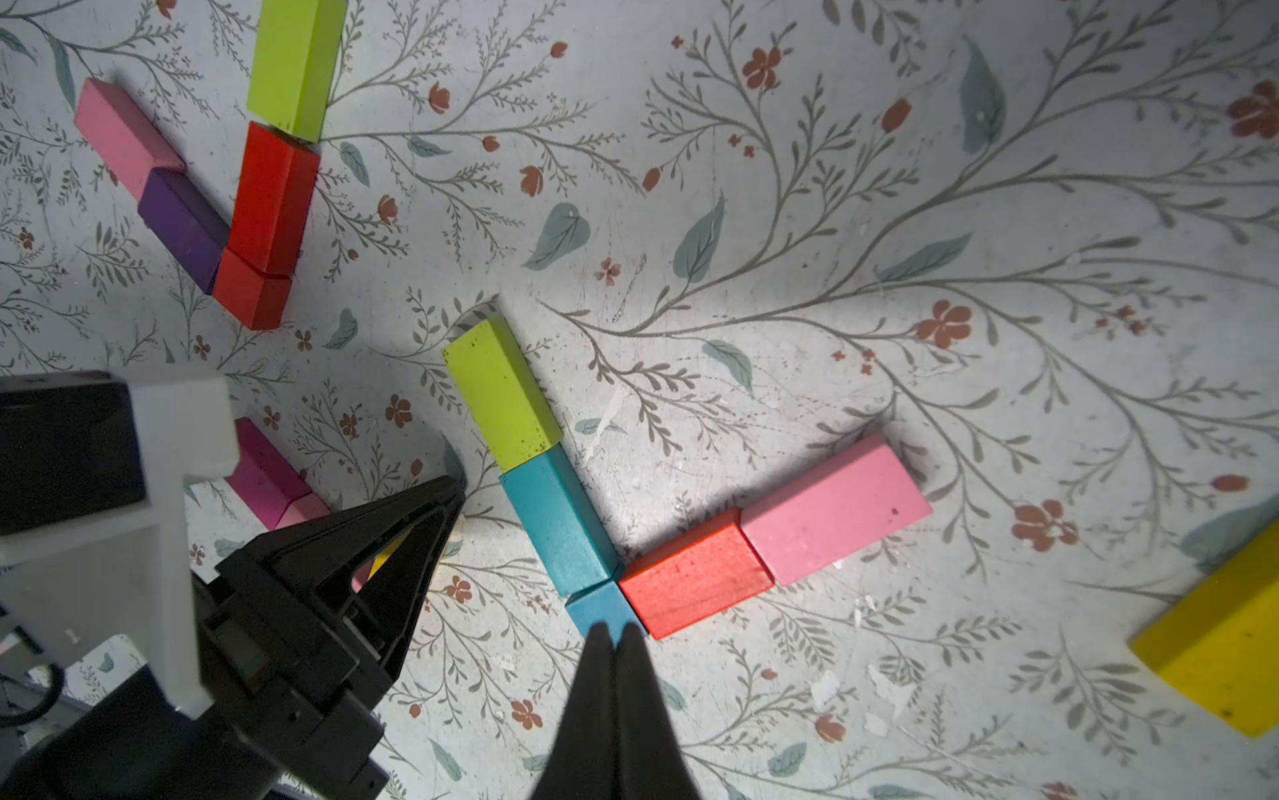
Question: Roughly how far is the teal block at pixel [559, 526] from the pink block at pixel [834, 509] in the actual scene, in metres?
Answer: 0.11 metres

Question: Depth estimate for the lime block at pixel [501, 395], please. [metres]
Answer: 0.20 metres

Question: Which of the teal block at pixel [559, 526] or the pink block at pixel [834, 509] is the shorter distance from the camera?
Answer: the pink block

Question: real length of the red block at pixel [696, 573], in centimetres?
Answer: 6 centimetres

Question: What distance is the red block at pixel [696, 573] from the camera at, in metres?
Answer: 0.19 metres

